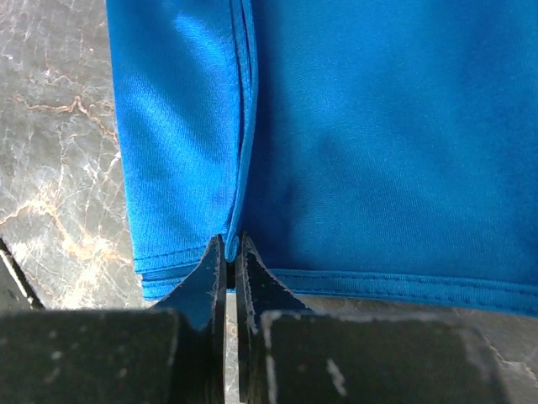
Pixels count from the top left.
(1) What's the fingertip-to-target distance if the target is the napkin at x=403, y=135, in m? Reply in plain English.
Solution: It measures 0.076 m.
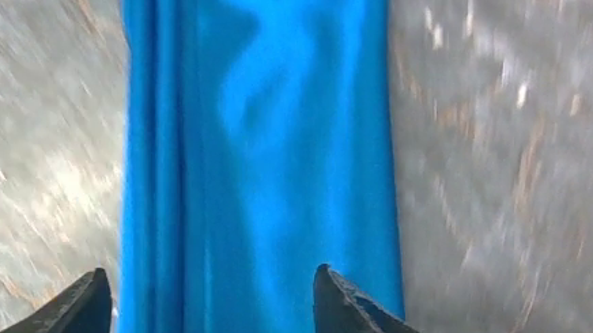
(2) What's the fingertip-to-target distance if the target is the cloth at x=257, y=161, in m? Reply in plain English.
Solution: It measures 0.049 m.
